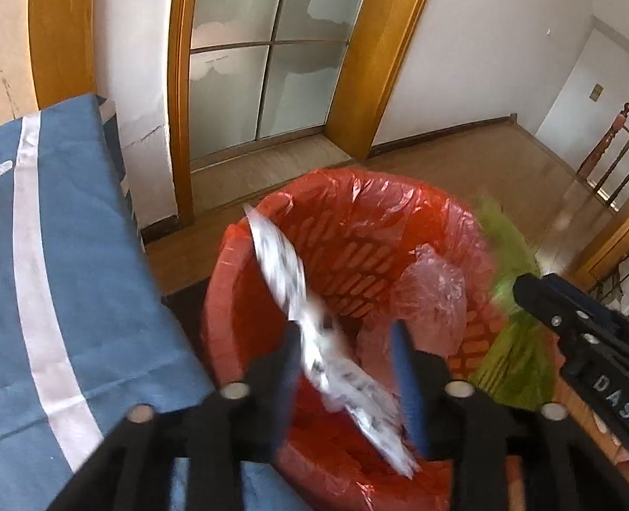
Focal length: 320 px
87 cm — is the red bin near <349, 256> closer than that to the camera? Answer in JSON. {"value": true}
What's the range from the camera to the spot at <91, 150>? In centimetres, please. Answer in JSON. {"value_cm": 23.5}
The spot at <185, 57> vs the spot at <573, 156>, which is nearer the lens? Answer in JSON. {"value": "spot at <185, 57>"}
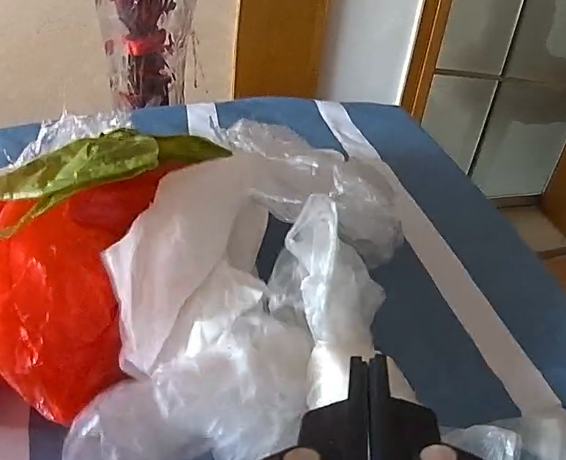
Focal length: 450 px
60 cm — is the blue striped table near <442, 236> closer than that to the camera? Answer in JSON. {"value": true}
What's the range from the camera to the spot at <130, 67>? In centimetres, please. Answer in JSON. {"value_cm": 46.3}
The spot at <16, 116> vs the spot at <179, 357>, which is nearer the lens? Answer in JSON. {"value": "spot at <179, 357>"}
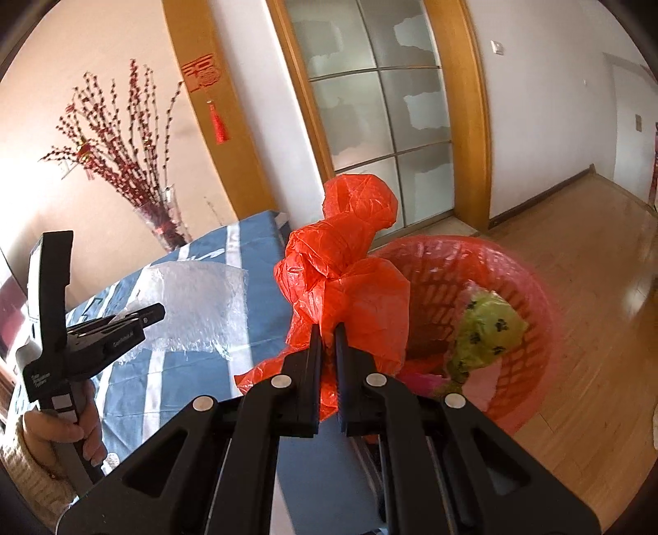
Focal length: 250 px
12 cm — is the round red plastic basket near <530, 296> closer than that to the camera? Answer in JSON. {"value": false}
What's the range from the camera to the spot at <523, 285>? In centimetres, please. Answer in JSON. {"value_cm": 25.2}
The spot at <200, 233> vs the orange-red plastic bag near <345, 284>, which is nearer the lens? Answer in JSON. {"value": "orange-red plastic bag near <345, 284>"}
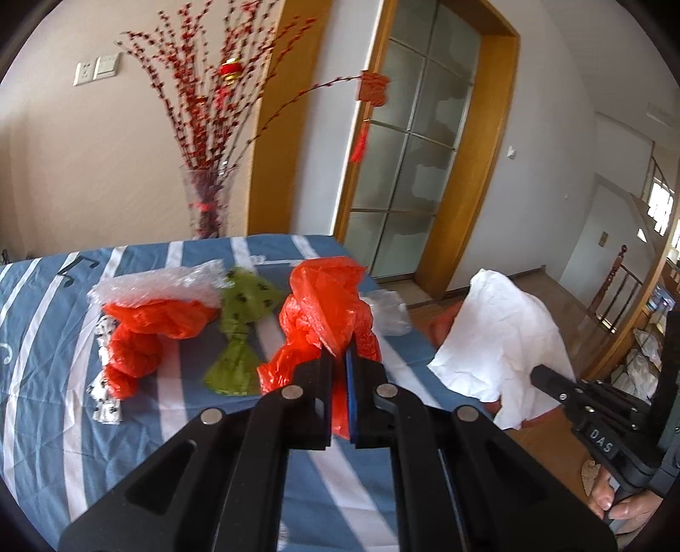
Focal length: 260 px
9 cm — is the red bag near <327, 297> closer than that to the camera? Answer in JSON. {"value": false}
What's the range from the camera to the spot at <427, 200>? In centimetres, please. Answer in JSON. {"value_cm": 166.3}
The spot at <556, 246> vs the spot at <408, 180>, which is nearer the lens? Answer in JSON. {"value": "spot at <408, 180>"}
